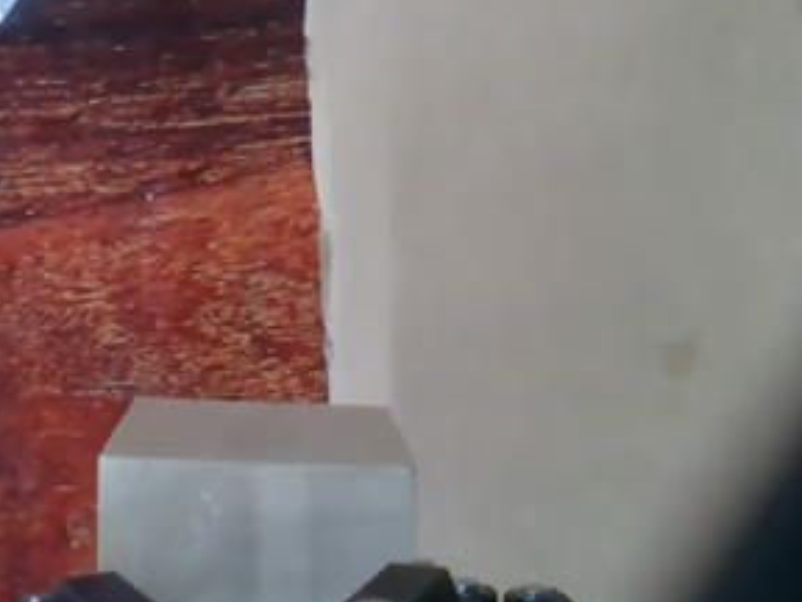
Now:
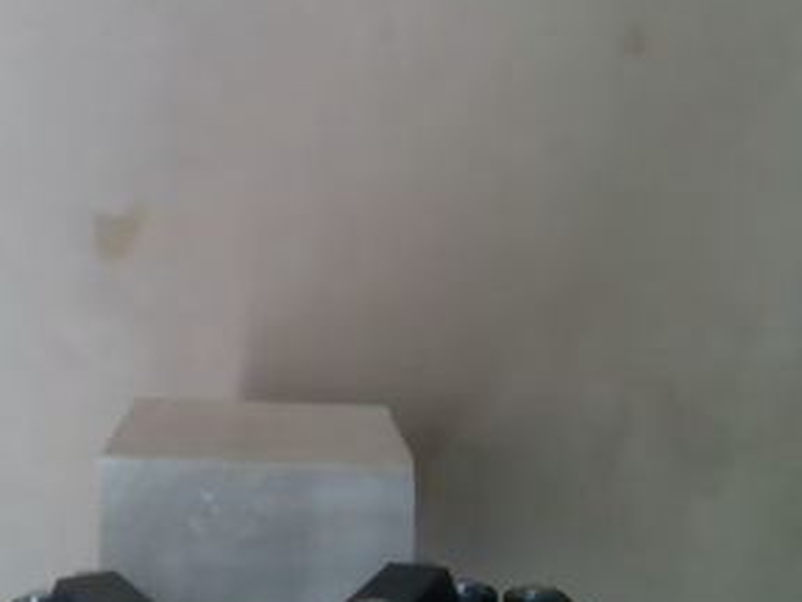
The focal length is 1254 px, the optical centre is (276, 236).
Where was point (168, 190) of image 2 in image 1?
[715, 316]
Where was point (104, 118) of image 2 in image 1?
[656, 263]
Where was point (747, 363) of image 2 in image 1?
out of view
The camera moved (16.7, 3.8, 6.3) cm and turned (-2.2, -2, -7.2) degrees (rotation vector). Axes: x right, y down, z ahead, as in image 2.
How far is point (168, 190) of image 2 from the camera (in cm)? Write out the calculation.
In image 1: (715, 316)
Lens distortion: small
With the camera's turn undone = (715, 316) rotated by (2.2, 2, 7.2) degrees = (753, 326)
Disparity in x = 753 - 168 = 585 px
Pixels from centre = 753 - 276 = 477 px
Depth = (focal length · move right - pixels from centre · move ahead) / disparity = (1254 · 16.7 - 477 · 6.3) / 585 = (20941.8 - 3005.1) / 585 = 17936.7 / 585 = 30.7 cm
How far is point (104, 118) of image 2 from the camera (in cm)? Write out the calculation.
In image 1: (656, 263)
Lens distortion: small
With the camera's turn undone = (656, 263) rotated by (2.2, 2, 7.2) degrees = (700, 266)
Disparity in x = 700 - 104 = 596 px
Pixels from centre = 700 - 276 = 424 px
Depth = (focal length · move right - pixels from centre · move ahead) / disparity = (1254 · 16.7 - 424 · 6.3) / 596 = (20941.8 - 2671.2) / 596 = 18270.6 / 596 = 30.7 cm
